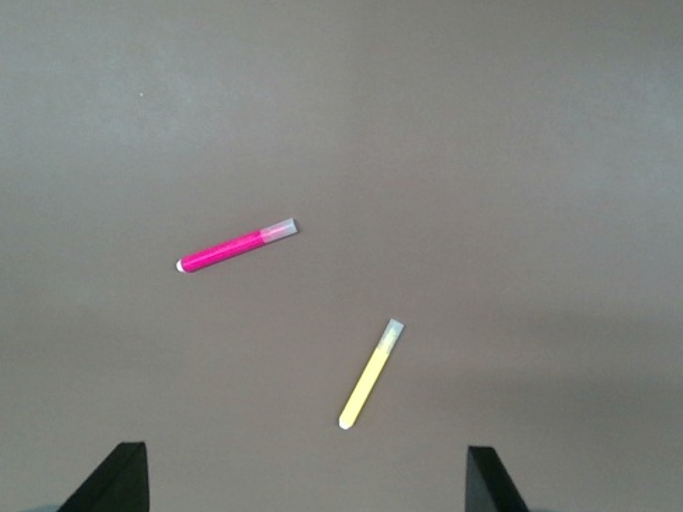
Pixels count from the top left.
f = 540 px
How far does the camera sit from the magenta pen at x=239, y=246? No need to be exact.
About 569 mm.
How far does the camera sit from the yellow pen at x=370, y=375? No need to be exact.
About 582 mm.
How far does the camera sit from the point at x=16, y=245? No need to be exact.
About 588 mm.
